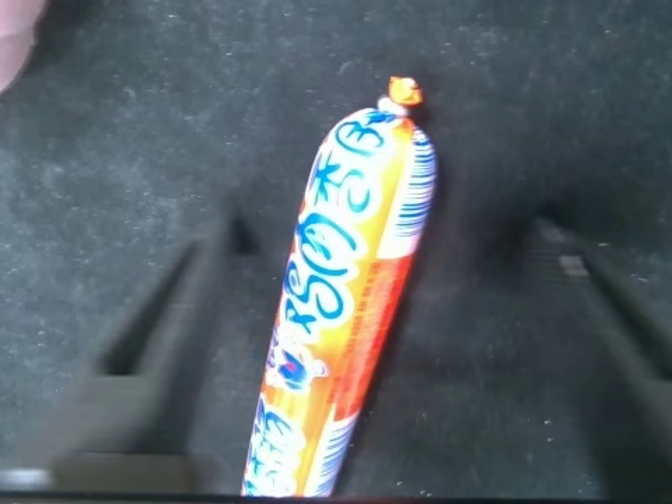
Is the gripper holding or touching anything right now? Nothing, the fingers are open
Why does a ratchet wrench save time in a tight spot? It turns the fastener one way and slips freely the other, so you don't have to lift it off and reset it each swing.
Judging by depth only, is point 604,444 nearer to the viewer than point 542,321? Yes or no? yes
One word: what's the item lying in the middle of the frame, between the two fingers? Sausage
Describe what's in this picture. A tube-shaped item in a bright orange, white and red wrapper with blue lettering lies on a dark, speckled surface, with blurry gripper fingers on either side and a bit of something pink at the top left.
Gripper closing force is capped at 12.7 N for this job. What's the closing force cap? 12.7 N
